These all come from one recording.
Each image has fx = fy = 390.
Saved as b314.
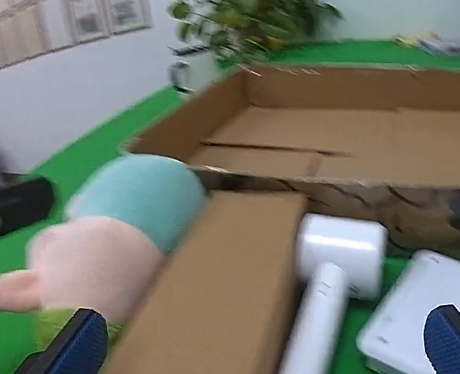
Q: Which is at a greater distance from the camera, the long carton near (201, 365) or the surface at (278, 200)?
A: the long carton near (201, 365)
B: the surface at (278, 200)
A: B: the surface at (278, 200)
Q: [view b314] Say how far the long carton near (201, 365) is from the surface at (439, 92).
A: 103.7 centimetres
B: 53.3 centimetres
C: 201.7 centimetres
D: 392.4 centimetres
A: B: 53.3 centimetres
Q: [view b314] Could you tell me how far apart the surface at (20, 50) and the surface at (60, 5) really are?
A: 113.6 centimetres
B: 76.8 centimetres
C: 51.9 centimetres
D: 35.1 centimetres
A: C: 51.9 centimetres
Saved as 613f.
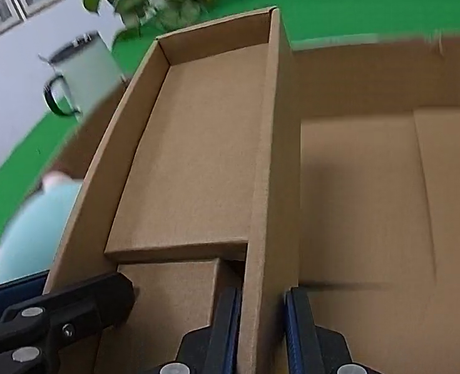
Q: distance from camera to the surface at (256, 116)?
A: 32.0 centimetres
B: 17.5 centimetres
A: B: 17.5 centimetres
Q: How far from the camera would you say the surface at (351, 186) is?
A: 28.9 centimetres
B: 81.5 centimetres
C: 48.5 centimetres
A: A: 28.9 centimetres
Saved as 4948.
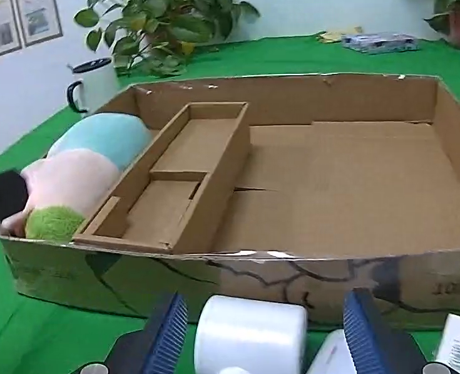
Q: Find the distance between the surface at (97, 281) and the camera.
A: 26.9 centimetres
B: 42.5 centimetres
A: A: 26.9 centimetres
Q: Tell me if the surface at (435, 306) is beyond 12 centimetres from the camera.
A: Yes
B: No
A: A: Yes
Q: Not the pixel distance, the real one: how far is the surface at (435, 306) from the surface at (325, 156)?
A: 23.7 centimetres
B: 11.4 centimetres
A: A: 23.7 centimetres
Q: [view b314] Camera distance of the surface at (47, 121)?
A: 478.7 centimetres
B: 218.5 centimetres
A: B: 218.5 centimetres
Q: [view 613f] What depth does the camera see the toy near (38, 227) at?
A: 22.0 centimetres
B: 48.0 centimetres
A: A: 22.0 centimetres
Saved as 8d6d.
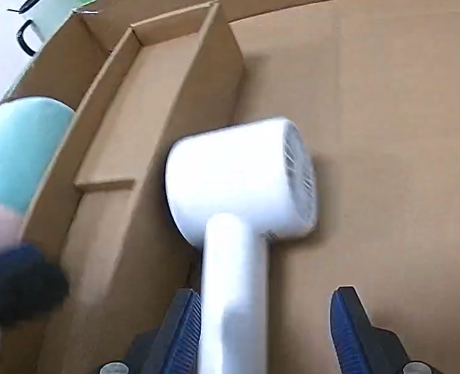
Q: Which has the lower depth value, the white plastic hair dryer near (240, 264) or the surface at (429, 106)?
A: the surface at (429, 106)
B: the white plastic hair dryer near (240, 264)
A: B: the white plastic hair dryer near (240, 264)
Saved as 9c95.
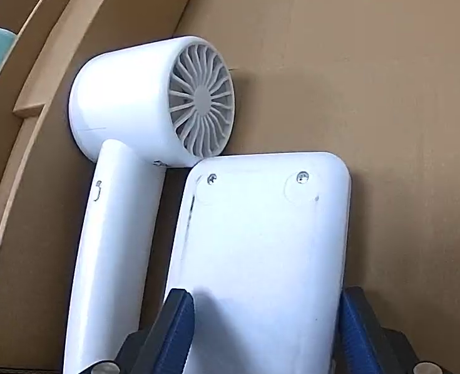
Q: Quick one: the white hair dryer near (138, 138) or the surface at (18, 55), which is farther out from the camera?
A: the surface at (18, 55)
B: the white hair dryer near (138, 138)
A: A: the surface at (18, 55)
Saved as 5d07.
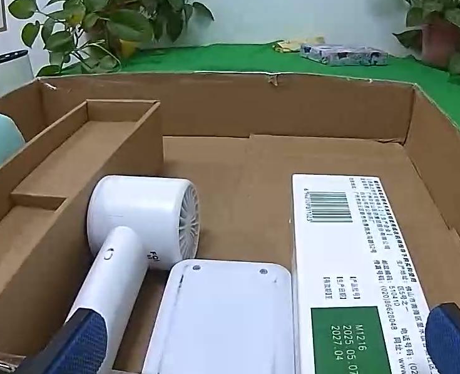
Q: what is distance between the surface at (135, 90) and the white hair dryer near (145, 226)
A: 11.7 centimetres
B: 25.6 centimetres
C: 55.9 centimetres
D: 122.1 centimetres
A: B: 25.6 centimetres
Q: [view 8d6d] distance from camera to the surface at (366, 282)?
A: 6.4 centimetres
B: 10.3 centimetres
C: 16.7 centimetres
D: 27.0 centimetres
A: C: 16.7 centimetres
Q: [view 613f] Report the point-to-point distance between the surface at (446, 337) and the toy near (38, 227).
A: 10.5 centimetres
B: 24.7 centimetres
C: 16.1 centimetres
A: B: 24.7 centimetres
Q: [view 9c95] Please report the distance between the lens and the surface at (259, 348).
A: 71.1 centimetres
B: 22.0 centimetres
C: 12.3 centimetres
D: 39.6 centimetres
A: C: 12.3 centimetres
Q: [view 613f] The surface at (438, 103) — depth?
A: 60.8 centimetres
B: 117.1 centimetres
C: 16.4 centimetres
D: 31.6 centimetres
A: D: 31.6 centimetres
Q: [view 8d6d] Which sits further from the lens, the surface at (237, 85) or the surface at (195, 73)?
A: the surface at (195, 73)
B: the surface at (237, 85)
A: B: the surface at (237, 85)
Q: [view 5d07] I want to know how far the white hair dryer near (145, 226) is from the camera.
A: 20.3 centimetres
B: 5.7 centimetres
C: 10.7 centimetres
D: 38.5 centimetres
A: A: 20.3 centimetres
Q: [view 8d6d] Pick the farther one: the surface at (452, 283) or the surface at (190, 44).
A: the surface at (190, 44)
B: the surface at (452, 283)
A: A: the surface at (190, 44)
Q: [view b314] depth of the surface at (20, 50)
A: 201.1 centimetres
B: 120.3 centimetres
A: A: 201.1 centimetres
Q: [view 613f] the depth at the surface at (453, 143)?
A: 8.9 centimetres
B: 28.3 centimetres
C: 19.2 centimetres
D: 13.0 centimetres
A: B: 28.3 centimetres
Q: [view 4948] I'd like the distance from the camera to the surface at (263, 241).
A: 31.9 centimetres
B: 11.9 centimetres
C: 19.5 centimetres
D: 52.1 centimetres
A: A: 31.9 centimetres
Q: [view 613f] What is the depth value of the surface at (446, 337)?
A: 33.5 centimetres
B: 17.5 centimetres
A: B: 17.5 centimetres
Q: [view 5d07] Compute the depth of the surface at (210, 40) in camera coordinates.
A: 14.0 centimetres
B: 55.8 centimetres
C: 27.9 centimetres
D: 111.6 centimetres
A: D: 111.6 centimetres
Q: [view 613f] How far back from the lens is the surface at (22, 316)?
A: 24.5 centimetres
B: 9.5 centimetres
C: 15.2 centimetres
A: B: 9.5 centimetres
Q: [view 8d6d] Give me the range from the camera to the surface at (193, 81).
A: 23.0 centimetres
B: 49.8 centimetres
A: A: 23.0 centimetres
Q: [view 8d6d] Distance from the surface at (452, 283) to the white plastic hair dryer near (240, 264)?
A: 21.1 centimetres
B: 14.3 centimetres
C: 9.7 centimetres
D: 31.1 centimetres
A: C: 9.7 centimetres
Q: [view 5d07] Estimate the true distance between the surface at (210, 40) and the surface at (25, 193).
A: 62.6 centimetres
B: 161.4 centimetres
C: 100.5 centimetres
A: C: 100.5 centimetres
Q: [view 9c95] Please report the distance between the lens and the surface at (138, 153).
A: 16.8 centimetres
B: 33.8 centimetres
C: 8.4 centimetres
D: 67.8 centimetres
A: A: 16.8 centimetres
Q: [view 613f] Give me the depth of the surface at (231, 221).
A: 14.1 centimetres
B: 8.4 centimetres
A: A: 14.1 centimetres
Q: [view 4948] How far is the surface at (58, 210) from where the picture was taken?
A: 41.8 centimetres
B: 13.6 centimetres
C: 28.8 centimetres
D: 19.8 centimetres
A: C: 28.8 centimetres
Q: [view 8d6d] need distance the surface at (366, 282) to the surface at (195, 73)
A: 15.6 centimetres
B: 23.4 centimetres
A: A: 15.6 centimetres
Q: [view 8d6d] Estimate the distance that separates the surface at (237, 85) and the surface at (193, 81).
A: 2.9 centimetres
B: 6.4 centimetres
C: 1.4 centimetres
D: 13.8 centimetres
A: B: 6.4 centimetres
